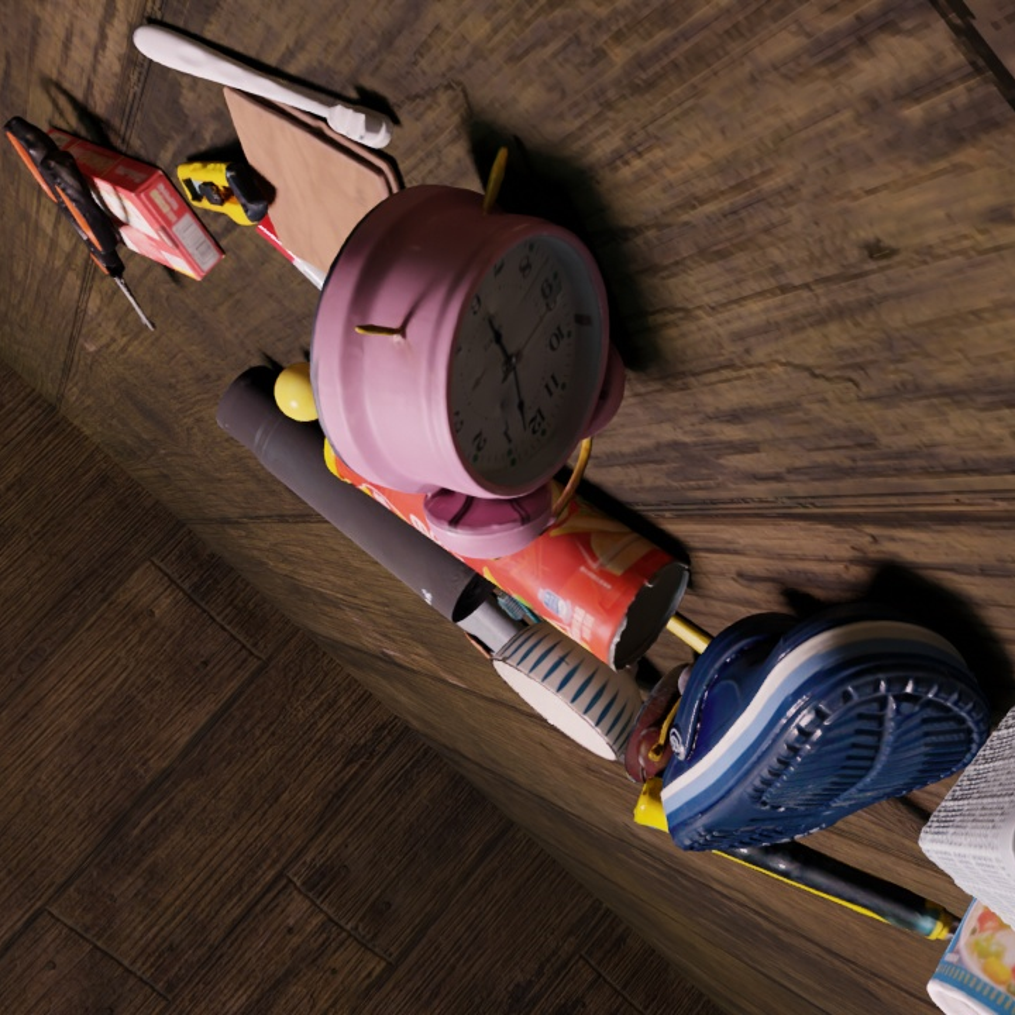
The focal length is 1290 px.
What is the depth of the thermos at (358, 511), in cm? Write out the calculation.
Opposite edges: (231, 382), (464, 620)
Physical span across the line of sight: about 24.8 cm
Span in the image = sqrt((464 - 231)^2 + (620 - 382)^2) = 333 px
Depth = focal length * physical span / span in the image = 1290 * 24.8 / 333 = 96.1 cm
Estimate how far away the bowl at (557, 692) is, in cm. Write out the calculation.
Opposite edges: (493, 652), (629, 734)
Physical span across the line of sight: about 11.6 cm
Span in the image = sqrt((629 - 493)^2 + (734 - 652)^2) = 159 px
Depth = focal length * physical span / span in the image = 1290 * 11.6 / 159 = 94.1 cm
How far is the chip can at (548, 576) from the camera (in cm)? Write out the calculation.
Opposite edges: (330, 456), (638, 661)
Physical span across the line of sight: about 20.8 cm
Span in the image = sqrt((638 - 330)^2 + (661 - 456)^2) = 370 px
Depth = focal length * physical span / span in the image = 1290 * 20.8 / 370 = 72.5 cm
